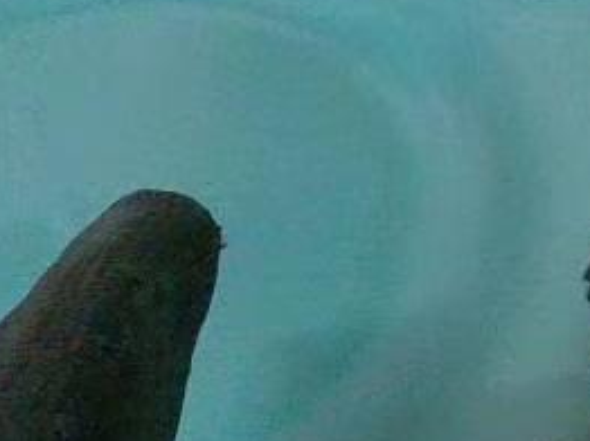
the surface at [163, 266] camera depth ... 89 millimeters
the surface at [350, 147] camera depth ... 190 millimeters
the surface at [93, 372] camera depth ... 73 millimeters
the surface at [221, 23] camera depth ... 224 millimeters
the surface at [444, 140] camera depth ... 182 millimeters
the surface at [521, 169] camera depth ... 164 millimeters
